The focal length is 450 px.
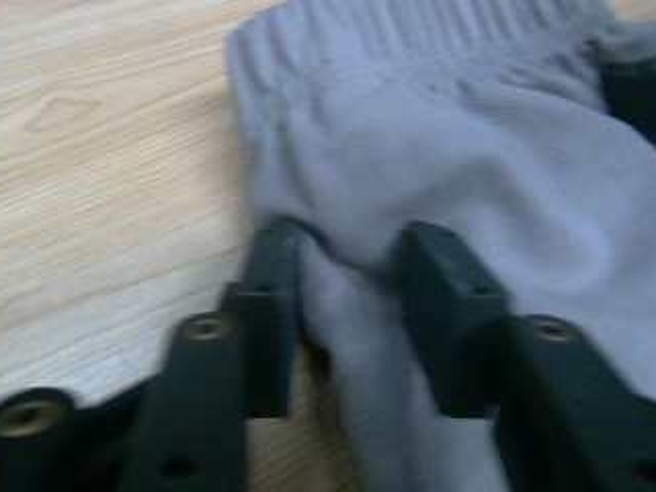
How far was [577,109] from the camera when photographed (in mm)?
123

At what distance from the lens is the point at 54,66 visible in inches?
5.57

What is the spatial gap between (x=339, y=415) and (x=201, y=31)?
5.38 inches

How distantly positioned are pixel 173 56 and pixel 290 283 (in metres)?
0.11

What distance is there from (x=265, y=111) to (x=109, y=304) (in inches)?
2.47

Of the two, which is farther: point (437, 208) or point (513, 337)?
point (437, 208)

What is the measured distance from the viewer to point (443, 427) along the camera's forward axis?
0.09 meters

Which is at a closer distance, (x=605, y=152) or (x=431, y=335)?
(x=431, y=335)

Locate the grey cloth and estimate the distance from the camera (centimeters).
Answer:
(495,173), 10.7 centimeters

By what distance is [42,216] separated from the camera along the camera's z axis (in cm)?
11.6

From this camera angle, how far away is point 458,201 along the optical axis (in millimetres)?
106

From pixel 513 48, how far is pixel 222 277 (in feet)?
0.38

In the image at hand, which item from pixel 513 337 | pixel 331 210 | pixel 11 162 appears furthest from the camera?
pixel 11 162

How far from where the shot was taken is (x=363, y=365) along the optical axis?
88 millimetres

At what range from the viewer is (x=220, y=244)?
11.7 centimetres

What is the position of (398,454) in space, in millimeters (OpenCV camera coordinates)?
(13, 39, 83)

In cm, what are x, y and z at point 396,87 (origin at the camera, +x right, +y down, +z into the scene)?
(1.9, -4.4, 12.4)

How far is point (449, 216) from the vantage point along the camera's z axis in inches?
4.12
